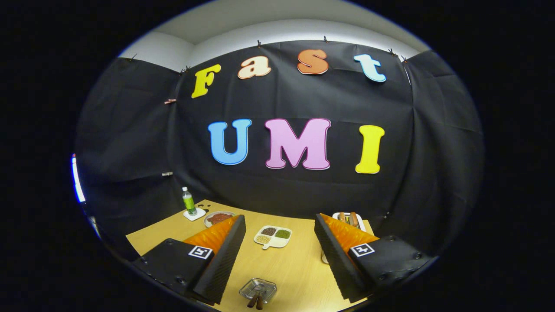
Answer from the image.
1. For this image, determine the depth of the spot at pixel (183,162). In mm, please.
1002 millimetres
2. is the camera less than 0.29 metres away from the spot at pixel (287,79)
No
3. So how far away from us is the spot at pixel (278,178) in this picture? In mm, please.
814 millimetres
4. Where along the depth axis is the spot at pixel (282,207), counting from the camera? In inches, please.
33.1 inches
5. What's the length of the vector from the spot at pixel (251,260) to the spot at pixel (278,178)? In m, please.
0.530 metres
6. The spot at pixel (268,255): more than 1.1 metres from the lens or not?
No
